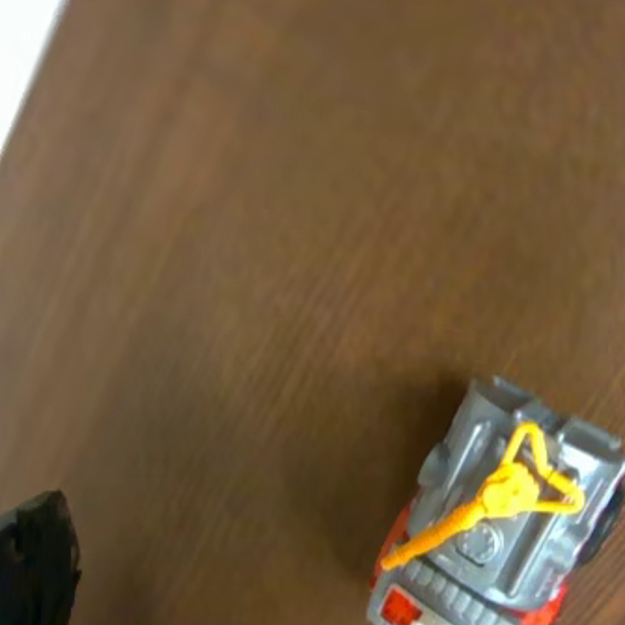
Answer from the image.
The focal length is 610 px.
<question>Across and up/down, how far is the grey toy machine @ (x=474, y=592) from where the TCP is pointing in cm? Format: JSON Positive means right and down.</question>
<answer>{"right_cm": 3, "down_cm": 7}</answer>
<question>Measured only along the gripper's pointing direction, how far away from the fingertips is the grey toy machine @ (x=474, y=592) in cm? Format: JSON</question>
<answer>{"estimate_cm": 5}</answer>
